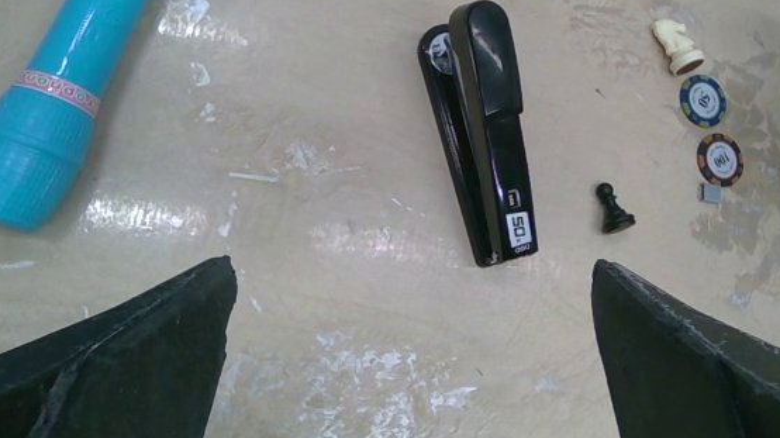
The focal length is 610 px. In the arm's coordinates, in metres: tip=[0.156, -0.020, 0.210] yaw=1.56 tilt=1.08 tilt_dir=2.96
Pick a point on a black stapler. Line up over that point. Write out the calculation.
Black stapler: pixel (483, 147)
Going straight down, the gripper lands at: (321, 288)
Gap right in the picture ≈ 0.079 m
Gap up in the picture ≈ 0.076 m
Picture right, in the arm's axes = (cos(yaw), sin(yaw)) = (cos(1.56), sin(1.56)) = (0.011, 1.000)
Picture up, in the arm's axes = (-sin(yaw), cos(yaw)) = (-1.000, 0.011)
Move = gap right * picture right + gap up * picture up = 0.079 * (0.011, 1.000) + 0.076 * (-1.000, 0.011) = (-0.075, 0.080) m
New position = tip + move = (0.156, -0.020) + (-0.075, 0.080) = (0.081, 0.060) m
Distance to move = sqrt((-0.075)^2 + 0.080^2) = 0.110 m
Lined up before moving (within 0.02 m)? 0.110 >= 0.02, so no
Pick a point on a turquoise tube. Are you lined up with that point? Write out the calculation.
Turquoise tube: pixel (86, 41)
Going straight down, the gripper lands at: (321, 288)
Gap right in the picture ≈ -0.122 m
Gap up in the picture ≈ 0.116 m
Picture right, in the arm's axes = (cos(yaw), sin(yaw)) = (cos(1.56), sin(1.56)) = (0.011, 1.000)
Picture up, in the arm's axes = (-sin(yaw), cos(yaw)) = (-1.000, 0.011)
Move = gap right * picture right + gap up * picture up = -0.122 * (0.011, 1.000) + 0.116 * (-1.000, 0.011) = (-0.117, -0.121) m
New position = tip + move = (0.156, -0.020) + (-0.117, -0.121) = (0.039, -0.141) m
Distance to move = sqrt((-0.117)^2 + (-0.121)^2) = 0.168 m
Lined up (within 0.02 m)? 0.168 >= 0.02, so no
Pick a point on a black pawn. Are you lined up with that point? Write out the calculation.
Black pawn: pixel (613, 210)
Going straight down, the gripper lands at: (321, 288)
Gap right in the picture ≈ 0.182 m
Gap up in the picture ≈ 0.050 m
Picture right, in the arm's axes = (cos(yaw), sin(yaw)) = (cos(1.56), sin(1.56)) = (0.011, 1.000)
Picture up, in the arm's axes = (-sin(yaw), cos(yaw)) = (-1.000, 0.011)
Move = gap right * picture right + gap up * picture up = 0.182 * (0.011, 1.000) + 0.050 * (-1.000, 0.011) = (-0.048, 0.183) m
New position = tip + move = (0.156, -0.020) + (-0.048, 0.183) = (0.108, 0.163) m
Distance to move = sqrt((-0.048)^2 + 0.183^2) = 0.189 m
Lined up (within 0.02 m)? 0.189 >= 0.02, so no
